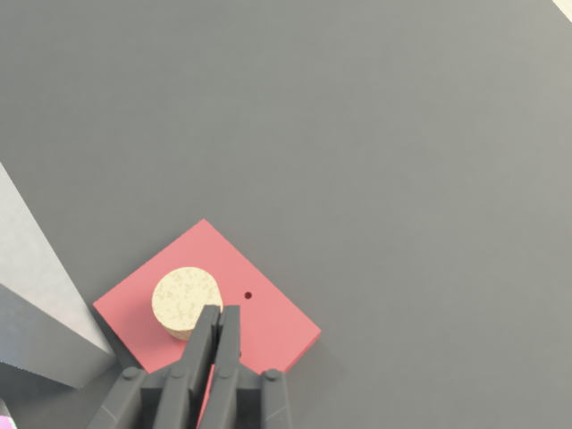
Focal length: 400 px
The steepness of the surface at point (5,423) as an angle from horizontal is 88 deg.
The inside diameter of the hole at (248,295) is 0.5 centimeters.
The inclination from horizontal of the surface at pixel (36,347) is 90 deg.
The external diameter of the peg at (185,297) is 3.6 centimeters.
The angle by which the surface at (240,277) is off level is 0 deg.
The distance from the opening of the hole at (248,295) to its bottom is 0.6 centimeters.
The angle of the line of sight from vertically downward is 31 deg.
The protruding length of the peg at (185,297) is 2.1 centimeters.
